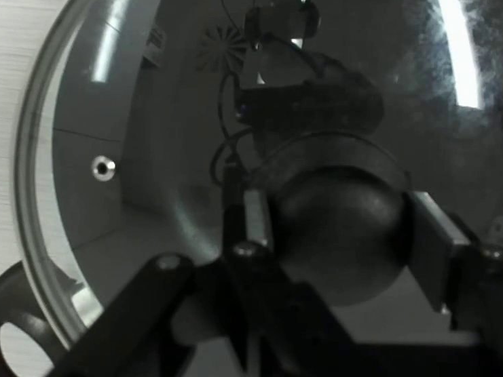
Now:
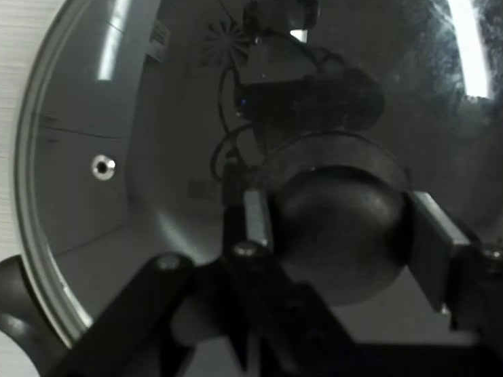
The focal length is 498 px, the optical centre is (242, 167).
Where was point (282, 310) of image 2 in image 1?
on the gripper
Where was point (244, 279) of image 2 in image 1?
on the gripper
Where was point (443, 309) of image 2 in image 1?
on the gripper
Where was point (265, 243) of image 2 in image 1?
on the gripper
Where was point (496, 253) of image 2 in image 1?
on the gripper
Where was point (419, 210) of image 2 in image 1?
on the gripper
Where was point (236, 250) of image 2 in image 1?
on the gripper
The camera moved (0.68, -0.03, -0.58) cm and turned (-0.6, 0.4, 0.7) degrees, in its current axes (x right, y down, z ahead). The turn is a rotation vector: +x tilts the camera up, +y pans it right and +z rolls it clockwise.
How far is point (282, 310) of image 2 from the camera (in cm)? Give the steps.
Same point in image 1: it moves with the camera, so can't triangulate
Estimated depth ≈ 9.6 cm
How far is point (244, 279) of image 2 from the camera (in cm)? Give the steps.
Same point in image 1: it moves with the camera, so can't triangulate
Estimated depth ≈ 11.2 cm
